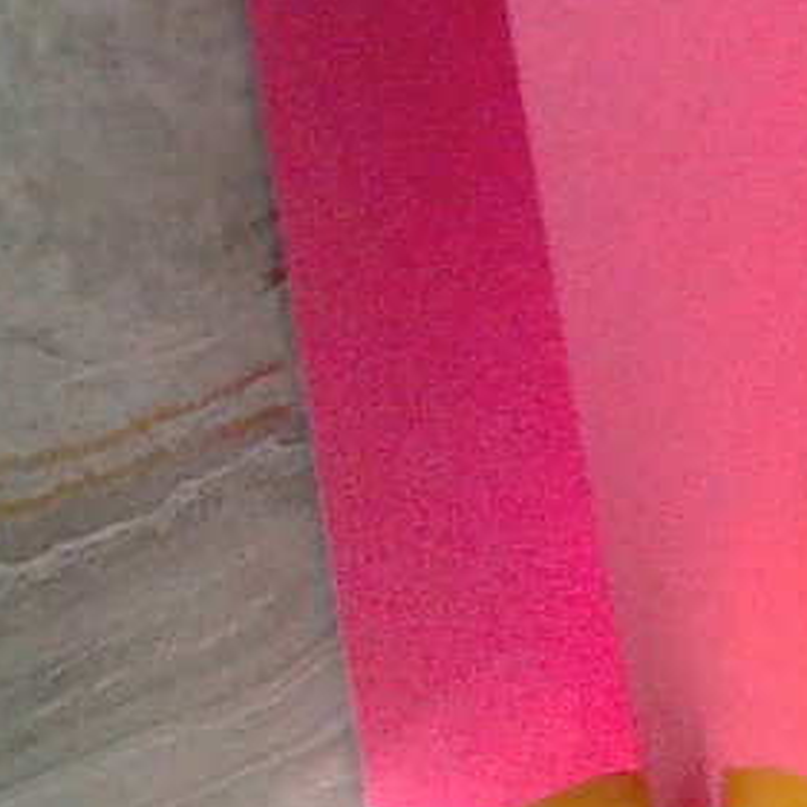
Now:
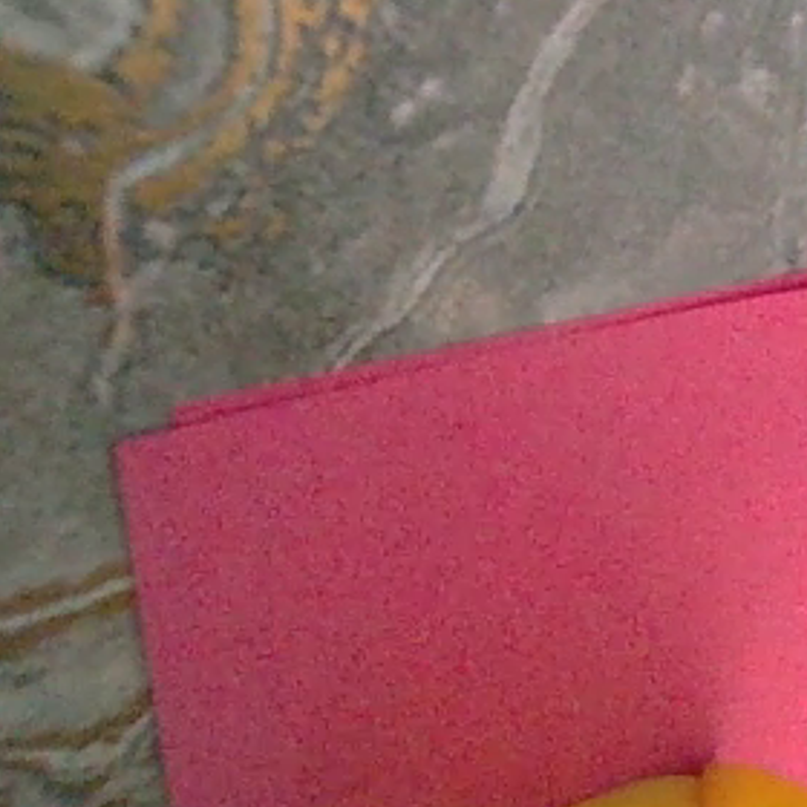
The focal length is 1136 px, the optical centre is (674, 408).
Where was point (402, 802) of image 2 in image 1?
moved
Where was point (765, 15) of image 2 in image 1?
out of view
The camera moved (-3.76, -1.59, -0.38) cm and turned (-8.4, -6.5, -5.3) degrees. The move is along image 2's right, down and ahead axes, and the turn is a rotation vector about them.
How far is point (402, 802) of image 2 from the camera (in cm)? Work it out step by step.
Match in image 1: it moved, so can't triangulate
Depth ~ 6.9 cm
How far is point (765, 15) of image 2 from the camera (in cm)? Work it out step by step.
Match in image 1: out of view, so can't triangulate
Depth ~ 5.8 cm
